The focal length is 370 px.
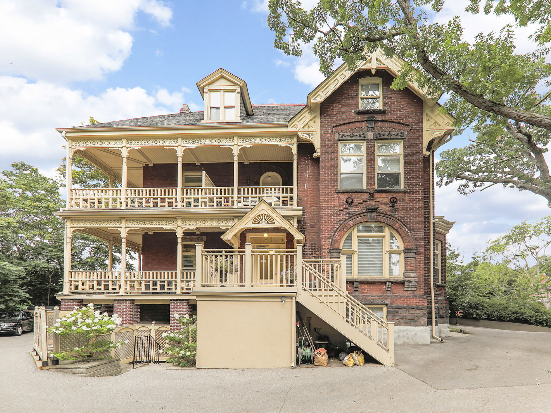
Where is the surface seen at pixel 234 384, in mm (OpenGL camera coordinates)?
(-919, -3999, -8408)

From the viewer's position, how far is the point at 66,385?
8614mm

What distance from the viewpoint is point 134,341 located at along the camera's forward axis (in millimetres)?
12134

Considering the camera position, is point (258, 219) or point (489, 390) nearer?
point (489, 390)

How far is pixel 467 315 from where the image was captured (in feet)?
74.6

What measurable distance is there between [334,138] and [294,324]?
8072 mm

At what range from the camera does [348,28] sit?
11463 millimetres

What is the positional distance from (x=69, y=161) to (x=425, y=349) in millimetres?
15930

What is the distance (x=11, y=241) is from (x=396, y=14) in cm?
2469

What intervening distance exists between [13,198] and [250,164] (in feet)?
56.3

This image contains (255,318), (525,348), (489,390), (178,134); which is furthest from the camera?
(178,134)

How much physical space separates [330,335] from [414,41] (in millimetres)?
9299

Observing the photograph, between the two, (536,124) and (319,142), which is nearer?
(536,124)

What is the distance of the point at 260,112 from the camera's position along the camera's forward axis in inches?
768

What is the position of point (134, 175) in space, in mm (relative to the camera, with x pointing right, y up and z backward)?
(-7563, 1657, -20274)

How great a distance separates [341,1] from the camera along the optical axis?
37.5 ft

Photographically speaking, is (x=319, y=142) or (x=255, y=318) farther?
(x=319, y=142)

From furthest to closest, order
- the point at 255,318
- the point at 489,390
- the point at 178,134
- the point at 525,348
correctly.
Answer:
the point at 178,134, the point at 525,348, the point at 255,318, the point at 489,390

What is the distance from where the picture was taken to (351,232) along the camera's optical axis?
1476 cm

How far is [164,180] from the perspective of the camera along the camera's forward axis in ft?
61.9

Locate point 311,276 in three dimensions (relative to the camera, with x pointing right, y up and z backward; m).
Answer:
(1.18, -2.30, -12.32)

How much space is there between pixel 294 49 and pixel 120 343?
11.0m

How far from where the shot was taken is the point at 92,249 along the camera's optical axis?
27.9 metres
